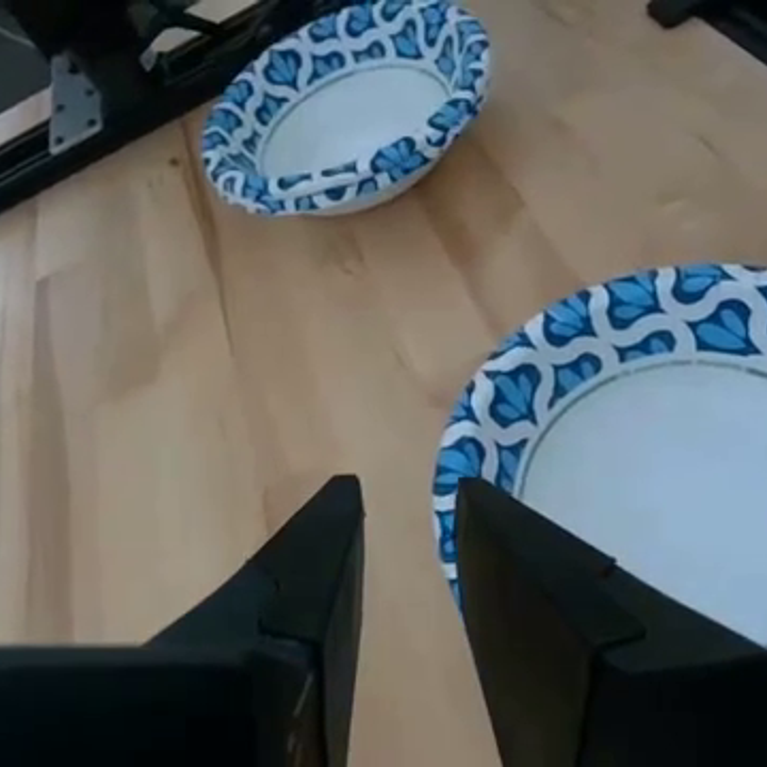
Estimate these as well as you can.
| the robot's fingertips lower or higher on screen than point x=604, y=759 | higher |
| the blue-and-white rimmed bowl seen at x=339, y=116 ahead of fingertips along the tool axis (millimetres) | 405 |
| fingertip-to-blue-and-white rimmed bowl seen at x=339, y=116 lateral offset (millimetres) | left: 26 |
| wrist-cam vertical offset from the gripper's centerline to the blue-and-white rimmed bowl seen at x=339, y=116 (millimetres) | up: 71 |
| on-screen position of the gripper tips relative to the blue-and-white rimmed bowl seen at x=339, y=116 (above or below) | below |
